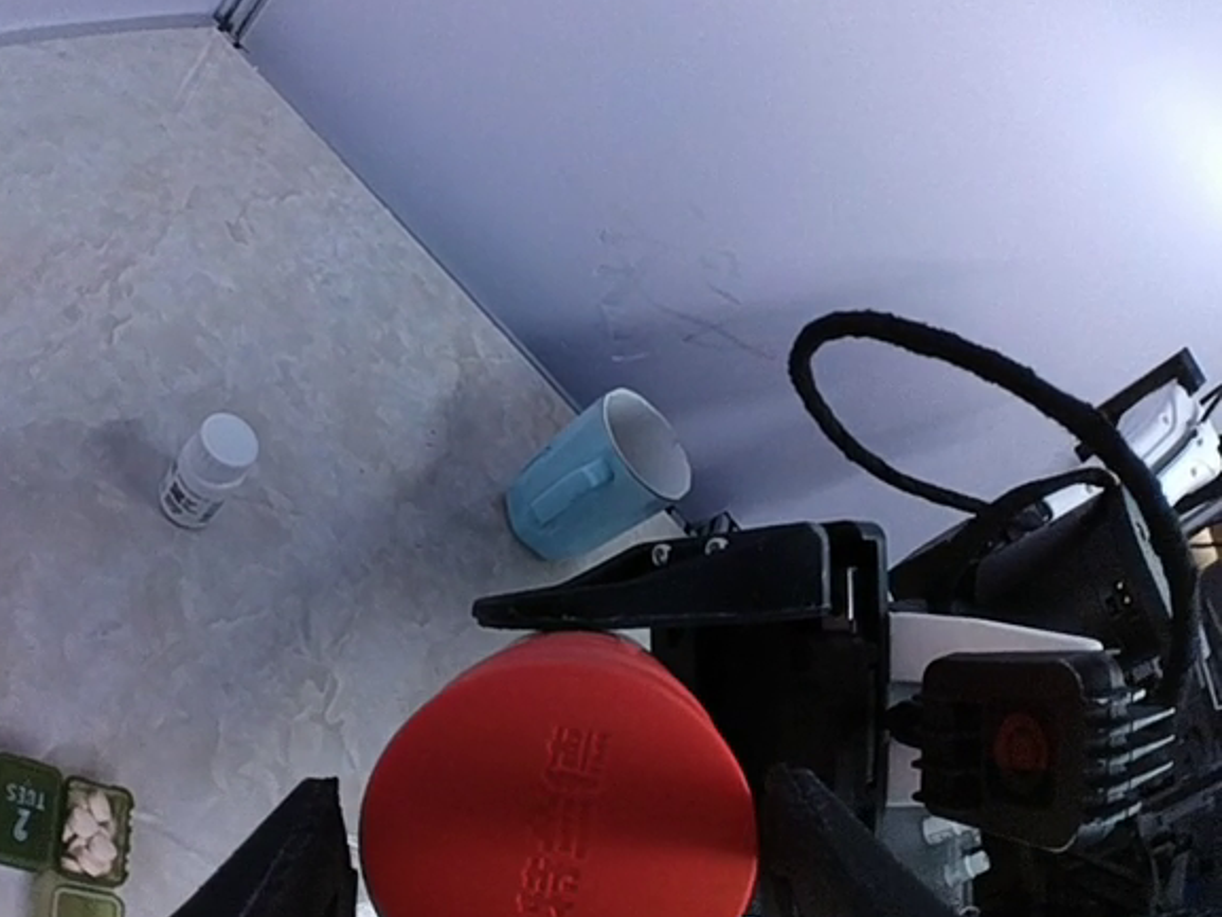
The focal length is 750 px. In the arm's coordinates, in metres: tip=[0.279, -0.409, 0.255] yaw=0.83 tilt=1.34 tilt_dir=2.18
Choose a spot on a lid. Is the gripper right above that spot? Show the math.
Lid: at (560, 801)
Where the gripper would land: (556, 811)
Offset right in the image ≈ -0.009 m
Offset up in the image ≈ -0.002 m
Image right, in the arm's axes = (cos(yaw), sin(yaw)) = (cos(0.83), sin(0.83)) = (0.675, 0.738)
Image up, in the arm's axes = (-sin(yaw), cos(yaw)) = (-0.738, 0.675)
Move = offset right × image right + offset up × image up = -0.009 × (0.675, 0.738) + (-0.002) × (-0.738, 0.675) = (-0.005, -0.008) m
Goal = tip + move = (0.279, -0.409) + (-0.005, -0.008) = (0.274, -0.417) m
Distance to move = √((-0.005)² + (-0.008)²) = 0.009 m
Lined up (within 0.02 m)? 0.009 < 0.02, so yes
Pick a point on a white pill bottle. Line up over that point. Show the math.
White pill bottle: at (217, 460)
Where the gripper would land: (556, 811)
Offset right in the image ≈ -0.030 m
Offset up in the image ≈ 0.185 m
Image right, in the arm's axes = (cos(yaw), sin(yaw)) = (cos(0.83), sin(0.83)) = (0.675, 0.738)
Image up, in the arm's axes = (-sin(yaw), cos(yaw)) = (-0.738, 0.675)
Move = offset right × image right + offset up × image up = -0.030 × (0.675, 0.738) + 0.185 × (-0.738, 0.675) = (-0.157, 0.103) m
Goal = tip + move = (0.279, -0.409) + (-0.157, 0.103) = (0.122, -0.306) m
Distance to move = √((-0.157)² + 0.103²) = 0.188 m
Lined up before moving (within 0.02 m)? 0.188 ≥ 0.02, so no
